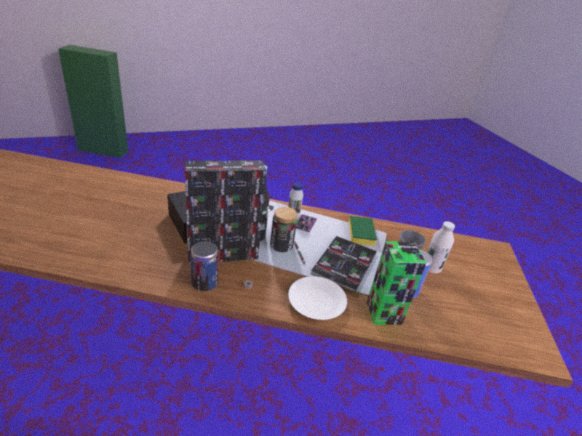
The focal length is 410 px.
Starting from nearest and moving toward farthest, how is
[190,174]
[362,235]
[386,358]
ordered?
[190,174] → [362,235] → [386,358]

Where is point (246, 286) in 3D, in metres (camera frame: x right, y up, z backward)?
(-0.112, -0.175, -1.053)

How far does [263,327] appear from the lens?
2.00 meters

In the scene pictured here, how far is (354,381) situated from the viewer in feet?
5.93

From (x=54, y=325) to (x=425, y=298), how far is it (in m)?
1.64

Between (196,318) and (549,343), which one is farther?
(196,318)

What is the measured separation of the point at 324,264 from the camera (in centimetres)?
115.0

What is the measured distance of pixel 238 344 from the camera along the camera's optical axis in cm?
190.2

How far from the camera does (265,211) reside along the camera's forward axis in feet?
3.82

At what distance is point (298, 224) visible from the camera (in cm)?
130.8

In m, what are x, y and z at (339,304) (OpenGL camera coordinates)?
(0.121, -0.215, -1.033)

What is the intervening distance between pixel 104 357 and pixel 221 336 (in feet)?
1.65

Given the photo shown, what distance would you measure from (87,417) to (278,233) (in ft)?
3.59

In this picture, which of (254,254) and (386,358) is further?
(386,358)

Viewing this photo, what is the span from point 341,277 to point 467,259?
436 millimetres

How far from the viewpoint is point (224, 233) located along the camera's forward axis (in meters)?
1.07

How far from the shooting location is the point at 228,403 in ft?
5.45
